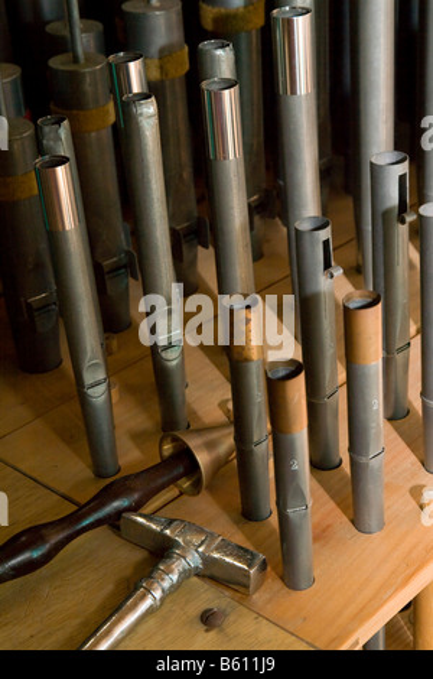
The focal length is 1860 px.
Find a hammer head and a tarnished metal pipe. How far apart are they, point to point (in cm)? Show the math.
Hammer head: at (202, 543), depth: about 114.0 cm
Tarnished metal pipe: at (155, 246), depth: about 118.6 cm
Difference in the image plane: about 18.7 cm
Depth difference = 118.6 - 114.0 = 4.6 cm
Distance = sqrt(difference in the image plane^2 + depth difference^2) = sqrt(18.7^2 + 4.6^2) = 19.3 cm
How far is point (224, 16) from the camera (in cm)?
133.8
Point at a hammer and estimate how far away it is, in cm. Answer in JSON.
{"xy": [175, 569], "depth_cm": 112.8}
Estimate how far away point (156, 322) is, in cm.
122.9
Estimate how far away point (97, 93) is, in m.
1.280
